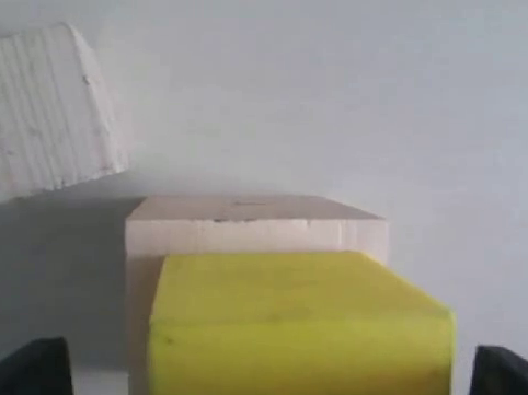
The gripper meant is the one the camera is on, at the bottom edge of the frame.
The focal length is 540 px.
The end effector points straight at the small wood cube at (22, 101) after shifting 8.0 cm to the left and 5.2 cm up.
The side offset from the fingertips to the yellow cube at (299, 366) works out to 0.4 cm to the right.
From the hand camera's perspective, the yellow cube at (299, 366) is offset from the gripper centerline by 1.4 cm up.
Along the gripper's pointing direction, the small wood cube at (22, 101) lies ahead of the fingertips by 7.5 cm.
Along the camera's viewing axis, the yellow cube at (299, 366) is 10.1 cm out.
